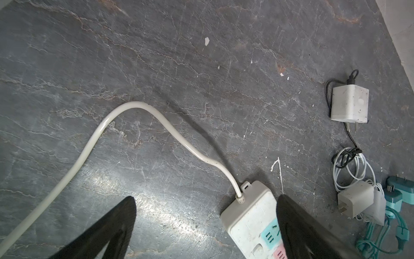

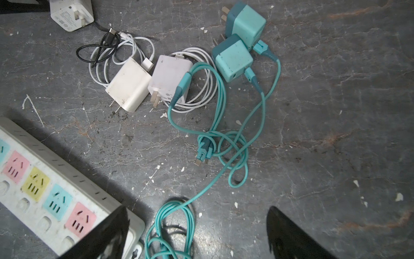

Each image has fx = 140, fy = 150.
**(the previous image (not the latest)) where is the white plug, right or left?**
Right.

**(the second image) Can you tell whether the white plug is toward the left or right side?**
Left.

